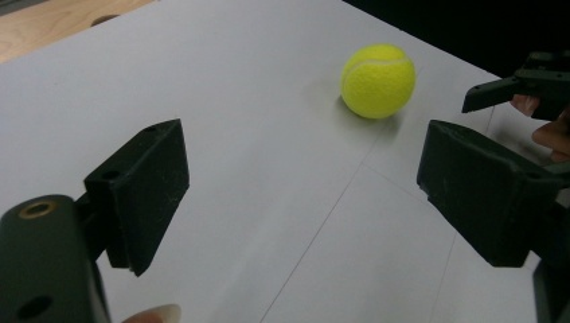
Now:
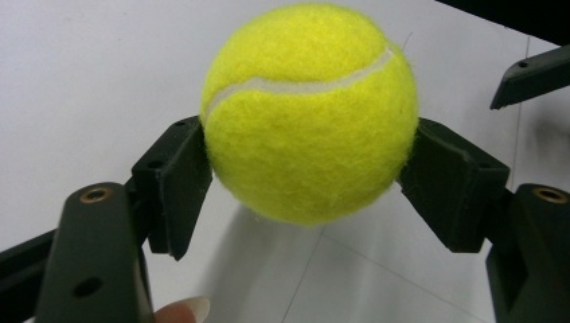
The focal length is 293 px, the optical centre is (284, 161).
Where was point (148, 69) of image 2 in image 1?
[262, 65]
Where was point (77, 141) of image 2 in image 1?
[226, 97]
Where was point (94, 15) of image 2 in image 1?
[228, 32]
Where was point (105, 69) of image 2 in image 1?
[237, 62]
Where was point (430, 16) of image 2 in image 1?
[437, 59]
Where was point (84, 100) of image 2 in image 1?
[228, 76]
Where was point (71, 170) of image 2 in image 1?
[225, 110]
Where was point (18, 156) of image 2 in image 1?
[197, 99]
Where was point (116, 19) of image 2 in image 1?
[241, 36]
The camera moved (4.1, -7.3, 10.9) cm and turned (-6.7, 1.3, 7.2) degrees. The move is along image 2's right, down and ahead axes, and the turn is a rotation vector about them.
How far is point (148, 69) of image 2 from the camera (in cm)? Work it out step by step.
In image 1: (262, 65)
Lens distortion: small
Corrected for the turn = (262, 65) rotated by (6.7, -1.3, -7.2) degrees = (239, 29)
Shift in x = 239 - 148 = 91 px
Pixels from centre = 239 - 284 = -45 px
Depth = (focal length × move right - pixels from centre × move ahead) / shift = (293 × 4.1 - (-45) × 10.9) / 91 = (1201.3 - (-490.5)) / 91 = 1691.8 / 91 = 18.6 cm
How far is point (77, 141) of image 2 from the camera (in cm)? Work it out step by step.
In image 1: (226, 97)
Lens distortion: small
Corrected for the turn = (226, 97) rotated by (6.7, -1.3, -7.2) degrees = (207, 68)
Shift in x = 207 - 77 = 130 px
Pixels from centre = 207 - 284 = -77 px
Depth = (focal length × move right - pixels from centre × move ahead) / shift = (293 × 4.1 - (-77) × 10.9) / 130 = (1201.3 - (-839.3)) / 130 = 2040.6 / 130 = 15.7 cm
